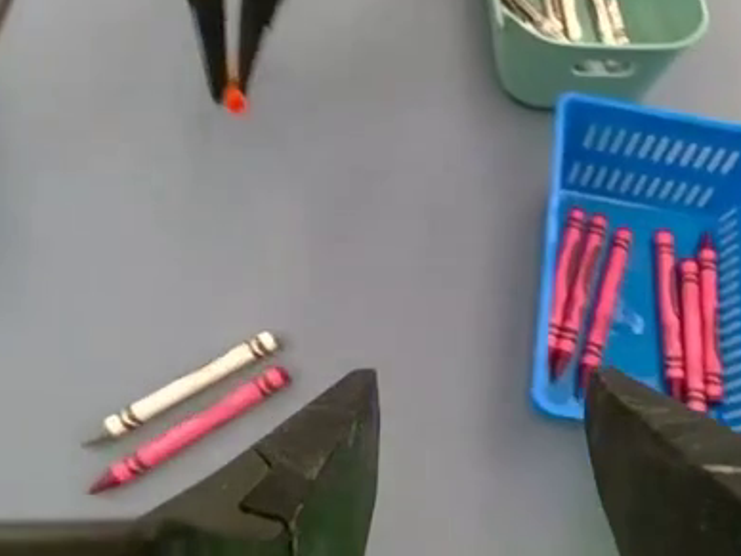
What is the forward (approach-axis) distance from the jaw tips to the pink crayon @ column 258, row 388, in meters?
0.144 m.
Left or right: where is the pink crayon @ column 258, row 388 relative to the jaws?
Left.
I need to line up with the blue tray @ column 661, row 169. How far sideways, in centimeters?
10.9 cm to the right.
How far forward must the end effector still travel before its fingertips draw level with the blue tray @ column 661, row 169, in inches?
8.6 in.
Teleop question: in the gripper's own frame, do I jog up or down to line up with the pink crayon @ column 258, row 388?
Down.
